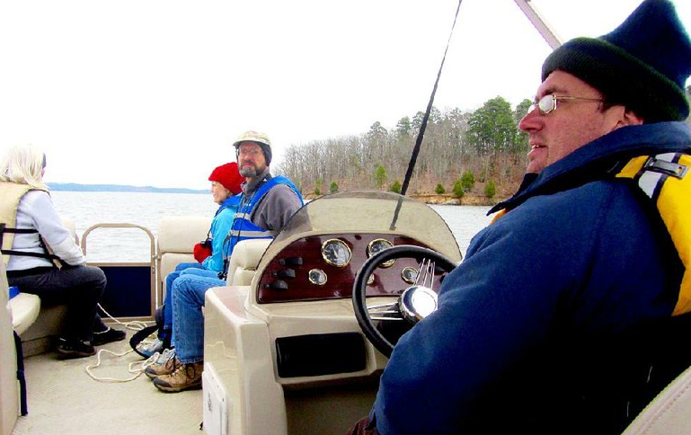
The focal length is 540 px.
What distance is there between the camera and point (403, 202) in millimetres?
2045

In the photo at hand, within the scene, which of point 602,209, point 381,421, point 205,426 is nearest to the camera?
point 602,209

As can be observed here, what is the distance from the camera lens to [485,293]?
0.84 meters

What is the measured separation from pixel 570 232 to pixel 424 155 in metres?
1.71

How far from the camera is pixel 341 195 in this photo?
1.92 meters

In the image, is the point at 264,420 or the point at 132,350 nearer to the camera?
the point at 264,420

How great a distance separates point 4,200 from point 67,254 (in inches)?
20.4

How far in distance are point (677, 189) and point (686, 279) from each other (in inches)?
5.1

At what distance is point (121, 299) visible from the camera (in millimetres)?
4709

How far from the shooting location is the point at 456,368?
2.81 ft

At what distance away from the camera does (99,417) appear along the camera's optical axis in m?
2.81

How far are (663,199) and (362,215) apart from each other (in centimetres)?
126

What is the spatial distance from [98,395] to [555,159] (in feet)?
9.76

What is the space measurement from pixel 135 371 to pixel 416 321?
8.68ft

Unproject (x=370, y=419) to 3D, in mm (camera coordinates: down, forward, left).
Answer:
(441, 1191, -55)

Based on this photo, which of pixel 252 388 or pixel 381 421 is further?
pixel 252 388

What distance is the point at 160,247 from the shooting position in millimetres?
4846

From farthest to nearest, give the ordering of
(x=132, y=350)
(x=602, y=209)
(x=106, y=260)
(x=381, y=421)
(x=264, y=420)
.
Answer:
(x=106, y=260) > (x=132, y=350) > (x=264, y=420) > (x=381, y=421) > (x=602, y=209)

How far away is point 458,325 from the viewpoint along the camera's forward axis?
33.7 inches

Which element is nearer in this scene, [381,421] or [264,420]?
[381,421]

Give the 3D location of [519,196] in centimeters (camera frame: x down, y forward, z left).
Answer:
(-4, 98, -31)

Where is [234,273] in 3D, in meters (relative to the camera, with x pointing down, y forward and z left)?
(0.28, 2.74, 0.56)

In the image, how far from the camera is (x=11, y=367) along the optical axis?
2453mm
